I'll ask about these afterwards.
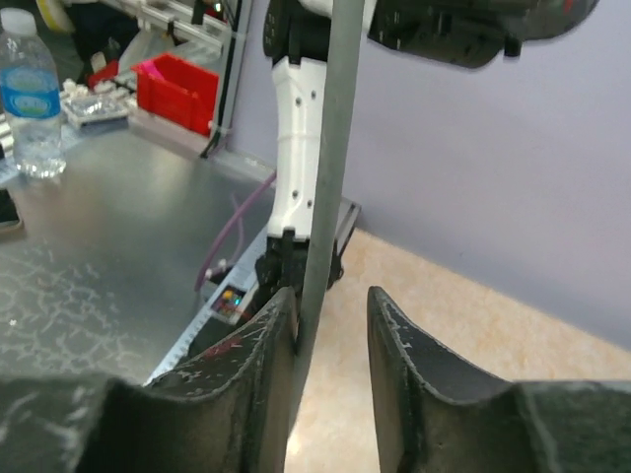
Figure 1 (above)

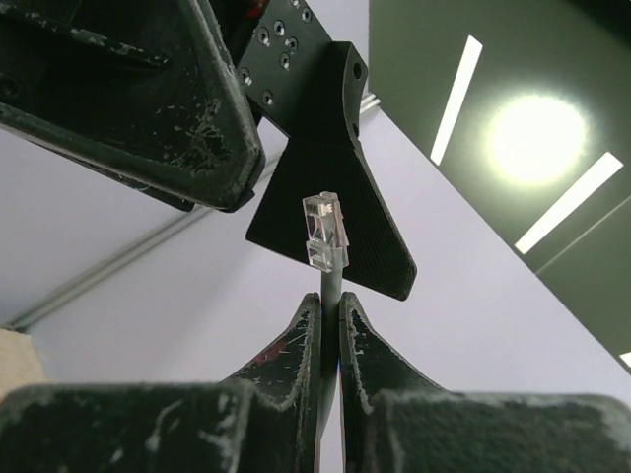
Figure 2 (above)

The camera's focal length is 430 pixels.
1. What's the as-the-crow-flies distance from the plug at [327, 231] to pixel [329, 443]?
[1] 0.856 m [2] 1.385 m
1
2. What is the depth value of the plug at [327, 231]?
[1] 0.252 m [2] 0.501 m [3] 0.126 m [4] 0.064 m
3
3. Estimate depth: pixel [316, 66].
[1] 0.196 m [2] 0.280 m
1
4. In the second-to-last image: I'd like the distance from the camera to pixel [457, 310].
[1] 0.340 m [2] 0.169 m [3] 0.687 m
3
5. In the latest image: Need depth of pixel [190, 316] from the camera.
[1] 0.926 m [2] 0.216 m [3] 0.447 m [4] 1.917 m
1
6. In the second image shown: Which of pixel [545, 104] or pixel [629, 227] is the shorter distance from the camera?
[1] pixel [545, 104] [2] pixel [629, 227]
2
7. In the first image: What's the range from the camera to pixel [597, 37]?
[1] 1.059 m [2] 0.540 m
2
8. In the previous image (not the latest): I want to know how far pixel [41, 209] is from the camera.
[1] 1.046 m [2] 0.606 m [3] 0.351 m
2
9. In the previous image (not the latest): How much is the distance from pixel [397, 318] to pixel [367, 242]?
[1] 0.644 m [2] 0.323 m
1
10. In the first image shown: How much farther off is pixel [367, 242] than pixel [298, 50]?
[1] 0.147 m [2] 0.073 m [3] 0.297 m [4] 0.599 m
3
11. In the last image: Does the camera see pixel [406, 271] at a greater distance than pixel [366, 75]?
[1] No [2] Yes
1
